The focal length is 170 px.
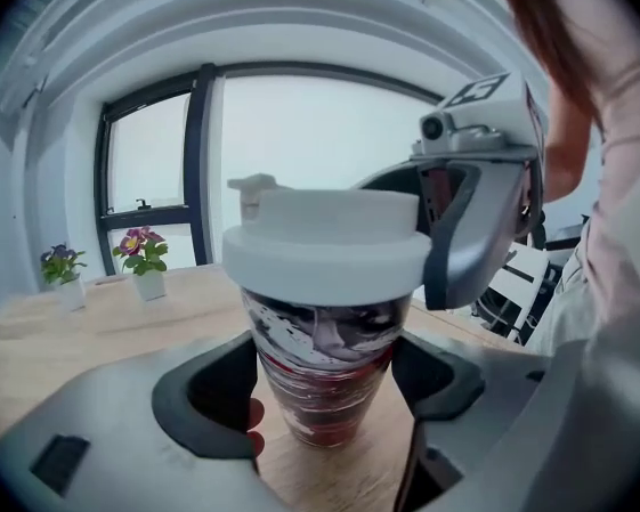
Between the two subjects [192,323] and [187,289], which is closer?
[192,323]

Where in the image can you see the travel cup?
[322, 375]

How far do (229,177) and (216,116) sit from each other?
1.250 feet

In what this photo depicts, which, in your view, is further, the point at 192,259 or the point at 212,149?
the point at 192,259

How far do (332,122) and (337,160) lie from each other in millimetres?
231

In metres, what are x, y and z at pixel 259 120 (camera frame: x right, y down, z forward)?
(-0.345, -0.765, 0.786)

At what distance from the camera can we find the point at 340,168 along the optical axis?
3.046 feet

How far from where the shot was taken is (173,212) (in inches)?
31.89

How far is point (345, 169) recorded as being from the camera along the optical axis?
93.4 centimetres

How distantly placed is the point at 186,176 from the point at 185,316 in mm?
866

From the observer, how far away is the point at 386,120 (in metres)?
0.860

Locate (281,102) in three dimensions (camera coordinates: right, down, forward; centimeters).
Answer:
(-22.5, -87.7, 76.5)

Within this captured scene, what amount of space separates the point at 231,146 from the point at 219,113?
226 millimetres

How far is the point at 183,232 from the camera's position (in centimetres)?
87.3

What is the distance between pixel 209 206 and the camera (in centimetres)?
87.9

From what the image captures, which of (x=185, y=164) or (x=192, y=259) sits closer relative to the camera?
(x=185, y=164)

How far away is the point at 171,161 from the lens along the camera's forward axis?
2.486ft

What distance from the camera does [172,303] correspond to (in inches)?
11.10
